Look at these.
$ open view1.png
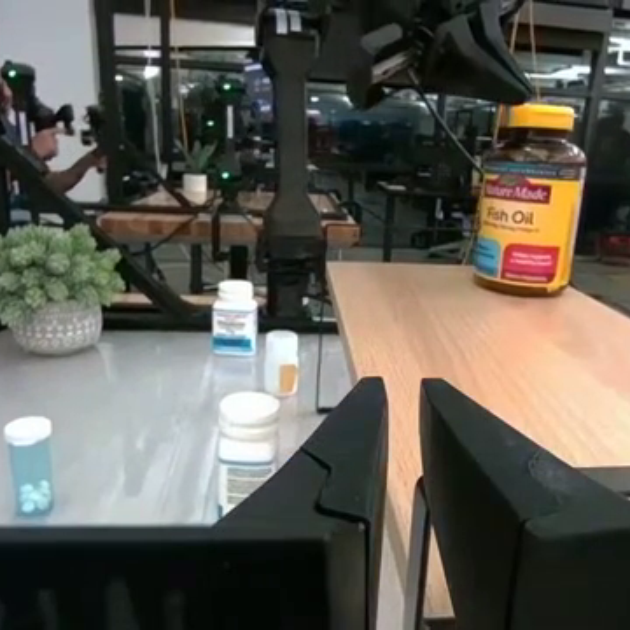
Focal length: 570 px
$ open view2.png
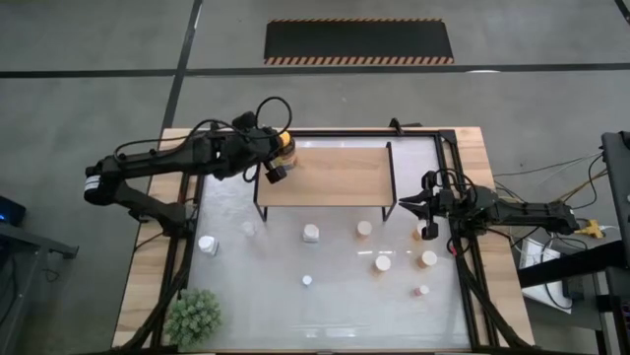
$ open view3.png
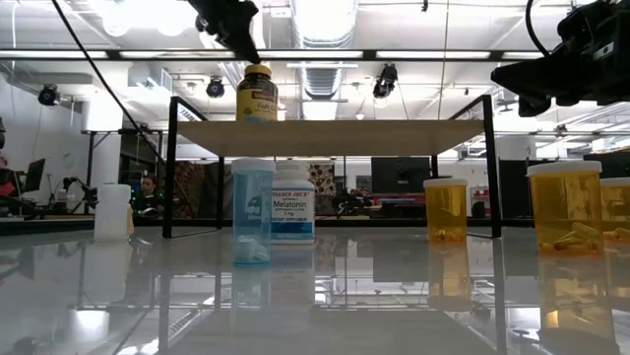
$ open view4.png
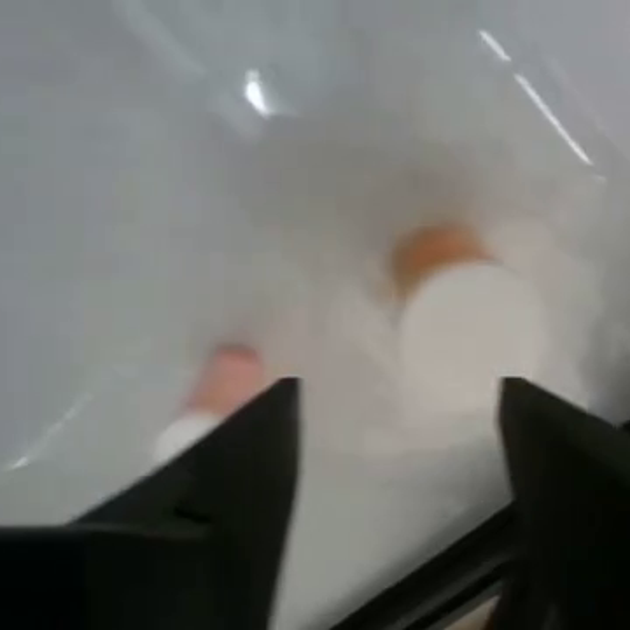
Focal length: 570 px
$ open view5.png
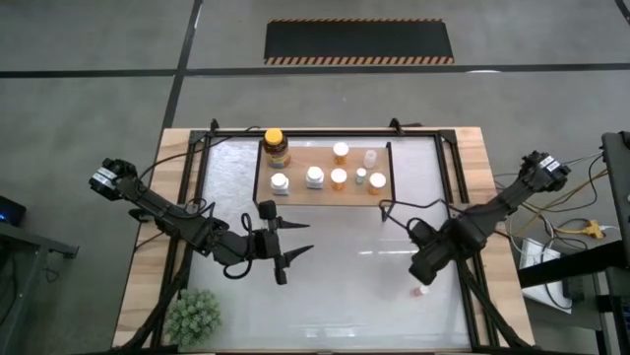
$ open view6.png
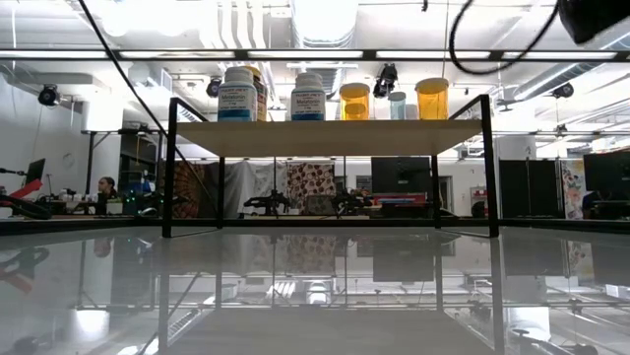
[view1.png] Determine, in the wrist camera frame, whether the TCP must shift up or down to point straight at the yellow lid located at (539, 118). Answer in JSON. {"value": "up"}
